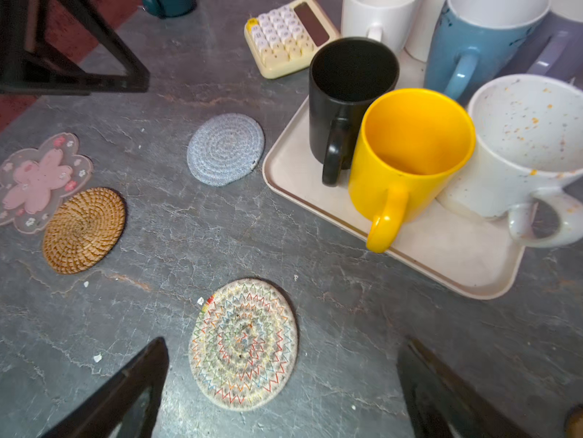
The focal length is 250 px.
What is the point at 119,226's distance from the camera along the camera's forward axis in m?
0.291

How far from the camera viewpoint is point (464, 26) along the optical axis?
0.224m

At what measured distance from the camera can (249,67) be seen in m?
0.383

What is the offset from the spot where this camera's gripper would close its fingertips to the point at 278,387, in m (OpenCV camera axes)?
(-0.006, 0.091, 0.125)

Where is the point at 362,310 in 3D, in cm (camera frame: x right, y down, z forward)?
(6.8, 8.2, 24.3)

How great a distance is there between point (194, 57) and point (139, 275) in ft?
1.135

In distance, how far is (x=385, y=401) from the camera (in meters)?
0.216

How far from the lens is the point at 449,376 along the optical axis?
0.244ft

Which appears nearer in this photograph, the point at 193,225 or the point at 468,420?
the point at 468,420

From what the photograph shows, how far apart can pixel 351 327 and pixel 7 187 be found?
49.9cm

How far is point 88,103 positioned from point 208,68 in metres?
0.210

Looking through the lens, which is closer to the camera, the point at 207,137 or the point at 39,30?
the point at 39,30

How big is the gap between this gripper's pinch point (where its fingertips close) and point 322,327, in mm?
157

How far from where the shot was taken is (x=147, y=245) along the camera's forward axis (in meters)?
0.285

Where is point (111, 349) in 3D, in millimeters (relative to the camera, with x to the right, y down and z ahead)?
(-186, 126, 246)

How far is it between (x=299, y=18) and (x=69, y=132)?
402 millimetres

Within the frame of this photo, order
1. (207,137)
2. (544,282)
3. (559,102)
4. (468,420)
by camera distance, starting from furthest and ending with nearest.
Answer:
(207,137) > (544,282) > (559,102) > (468,420)

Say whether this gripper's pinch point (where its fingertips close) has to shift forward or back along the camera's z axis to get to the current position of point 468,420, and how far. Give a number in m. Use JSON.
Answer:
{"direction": "back", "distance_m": 0.032}

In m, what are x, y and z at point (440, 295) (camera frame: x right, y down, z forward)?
(0.140, 0.068, 0.243)

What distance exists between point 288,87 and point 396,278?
11.10 inches

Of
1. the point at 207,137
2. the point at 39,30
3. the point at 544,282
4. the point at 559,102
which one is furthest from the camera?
the point at 207,137

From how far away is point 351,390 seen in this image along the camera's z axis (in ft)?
0.725

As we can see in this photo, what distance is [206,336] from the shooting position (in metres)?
0.239

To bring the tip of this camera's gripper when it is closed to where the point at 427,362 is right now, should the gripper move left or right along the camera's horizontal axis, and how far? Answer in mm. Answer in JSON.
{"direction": "right", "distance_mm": 48}

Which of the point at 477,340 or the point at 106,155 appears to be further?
the point at 106,155

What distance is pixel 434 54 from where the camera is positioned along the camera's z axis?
0.265 metres

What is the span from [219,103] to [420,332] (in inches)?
14.42
